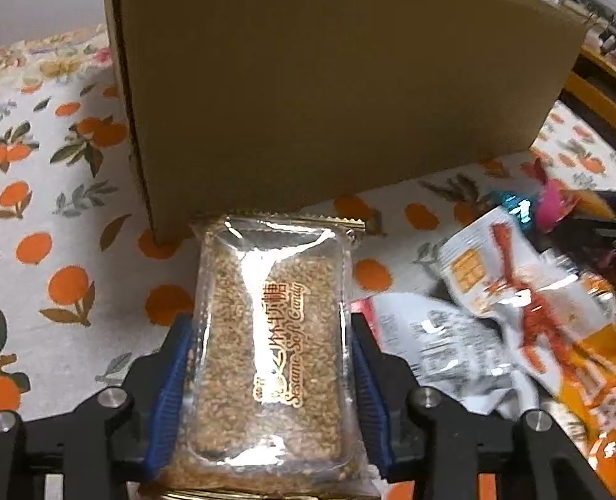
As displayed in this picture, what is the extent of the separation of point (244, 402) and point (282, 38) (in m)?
0.113

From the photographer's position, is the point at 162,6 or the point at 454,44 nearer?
the point at 162,6

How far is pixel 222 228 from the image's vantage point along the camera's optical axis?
5.03 inches

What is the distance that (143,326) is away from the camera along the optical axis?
0.145 m

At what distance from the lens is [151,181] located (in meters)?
0.140

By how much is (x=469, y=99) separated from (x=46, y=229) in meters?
0.238

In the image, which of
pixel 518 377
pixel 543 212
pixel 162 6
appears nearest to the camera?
pixel 162 6

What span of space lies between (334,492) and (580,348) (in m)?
0.141

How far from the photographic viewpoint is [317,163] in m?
0.177

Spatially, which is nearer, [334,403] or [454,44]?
[334,403]

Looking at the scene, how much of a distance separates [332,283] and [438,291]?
7.9 centimetres

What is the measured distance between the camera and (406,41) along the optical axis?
5.48 inches

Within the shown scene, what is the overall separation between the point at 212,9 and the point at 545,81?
23.7 centimetres

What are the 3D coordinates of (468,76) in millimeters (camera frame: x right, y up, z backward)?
(86, 89, -175)

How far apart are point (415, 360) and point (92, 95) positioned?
28.3cm

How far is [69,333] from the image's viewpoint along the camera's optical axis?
135 mm

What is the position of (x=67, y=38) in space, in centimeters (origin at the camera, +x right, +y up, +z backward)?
(-76.5, 67.8, -92.8)

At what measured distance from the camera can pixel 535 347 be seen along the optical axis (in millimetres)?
153

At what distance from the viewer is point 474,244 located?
0.176m

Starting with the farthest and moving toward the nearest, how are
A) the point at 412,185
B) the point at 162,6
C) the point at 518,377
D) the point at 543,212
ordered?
the point at 412,185
the point at 543,212
the point at 518,377
the point at 162,6

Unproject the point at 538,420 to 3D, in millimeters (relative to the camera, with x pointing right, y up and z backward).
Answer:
(52, -39, -69)

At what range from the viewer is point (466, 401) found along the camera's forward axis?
13.0 cm
